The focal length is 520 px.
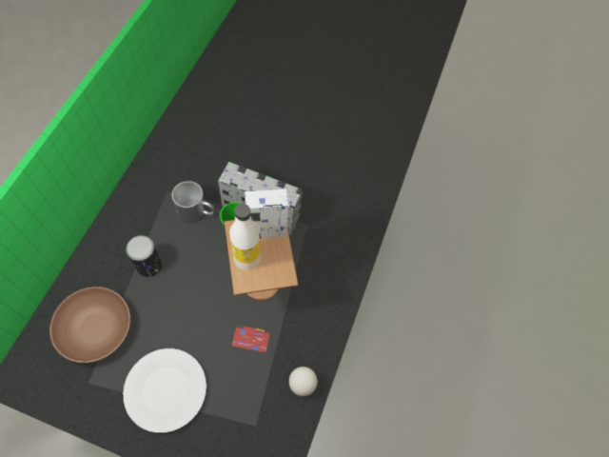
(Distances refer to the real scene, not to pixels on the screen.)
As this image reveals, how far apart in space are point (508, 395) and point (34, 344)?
1796 millimetres

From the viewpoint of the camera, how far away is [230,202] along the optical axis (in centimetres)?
141.7

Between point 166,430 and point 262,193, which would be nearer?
point 262,193

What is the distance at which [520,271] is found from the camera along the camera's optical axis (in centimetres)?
242.7

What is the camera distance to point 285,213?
1.123 m

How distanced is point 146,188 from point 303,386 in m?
0.706

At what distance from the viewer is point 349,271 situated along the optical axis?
1413mm

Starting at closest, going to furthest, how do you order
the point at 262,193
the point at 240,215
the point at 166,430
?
the point at 240,215 < the point at 262,193 < the point at 166,430

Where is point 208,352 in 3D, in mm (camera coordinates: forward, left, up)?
(1293, 236, -306)

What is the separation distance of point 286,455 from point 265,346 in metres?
0.257

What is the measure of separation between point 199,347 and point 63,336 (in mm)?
326

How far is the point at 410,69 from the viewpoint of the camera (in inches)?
68.78

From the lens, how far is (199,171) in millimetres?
1521

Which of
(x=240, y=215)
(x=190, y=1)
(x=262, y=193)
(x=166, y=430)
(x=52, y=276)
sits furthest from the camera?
(x=190, y=1)

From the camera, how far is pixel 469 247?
246.7cm

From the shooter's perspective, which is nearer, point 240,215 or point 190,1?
point 240,215

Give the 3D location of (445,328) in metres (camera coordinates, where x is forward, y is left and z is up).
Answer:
(2.283, -0.615, -0.437)

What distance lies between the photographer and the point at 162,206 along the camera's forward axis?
146.4cm

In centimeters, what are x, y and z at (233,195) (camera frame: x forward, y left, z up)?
(137.6, 18.6, 8.6)

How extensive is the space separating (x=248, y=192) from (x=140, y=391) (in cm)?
55.1

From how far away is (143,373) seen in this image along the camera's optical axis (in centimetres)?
125.2

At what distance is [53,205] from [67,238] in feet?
0.496
